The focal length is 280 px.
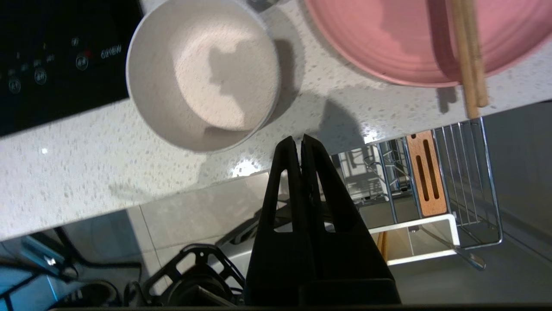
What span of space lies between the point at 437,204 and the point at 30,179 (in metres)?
0.601

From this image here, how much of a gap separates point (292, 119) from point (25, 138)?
29.0cm

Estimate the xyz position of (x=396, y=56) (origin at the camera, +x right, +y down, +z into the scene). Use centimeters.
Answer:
(9.7, -8.3, 22.4)

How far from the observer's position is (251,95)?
0.251m

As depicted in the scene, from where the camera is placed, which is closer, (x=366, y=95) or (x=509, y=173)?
(x=366, y=95)

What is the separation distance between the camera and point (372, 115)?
0.796 feet

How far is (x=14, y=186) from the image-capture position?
0.311m

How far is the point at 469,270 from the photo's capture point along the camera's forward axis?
486mm

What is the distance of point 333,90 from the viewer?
0.802 feet

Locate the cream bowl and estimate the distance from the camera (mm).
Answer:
[202,73], 253 mm

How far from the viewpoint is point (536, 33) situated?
0.636 ft

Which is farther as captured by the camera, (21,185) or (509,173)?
(509,173)

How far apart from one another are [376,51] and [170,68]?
178 millimetres

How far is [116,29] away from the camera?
10.24 inches

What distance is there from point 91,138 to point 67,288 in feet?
4.155

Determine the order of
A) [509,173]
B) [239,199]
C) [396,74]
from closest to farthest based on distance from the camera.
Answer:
[396,74] → [509,173] → [239,199]

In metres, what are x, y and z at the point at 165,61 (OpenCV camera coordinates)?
(-0.097, -0.086, 0.244)

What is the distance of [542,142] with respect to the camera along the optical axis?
47.3 centimetres
